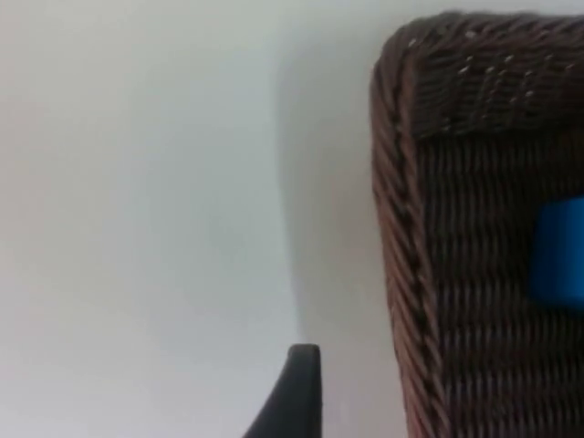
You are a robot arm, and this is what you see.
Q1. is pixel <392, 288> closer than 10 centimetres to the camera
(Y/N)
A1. N.

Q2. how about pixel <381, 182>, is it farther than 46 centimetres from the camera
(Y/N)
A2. N.

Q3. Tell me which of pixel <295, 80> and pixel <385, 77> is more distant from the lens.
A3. That would be pixel <295, 80>.

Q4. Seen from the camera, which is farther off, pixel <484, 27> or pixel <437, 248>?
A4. It's pixel <437, 248>.

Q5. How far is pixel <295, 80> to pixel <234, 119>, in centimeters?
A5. ~3.9 centimetres

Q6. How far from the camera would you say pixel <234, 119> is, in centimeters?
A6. Looks like 28.1 centimetres.

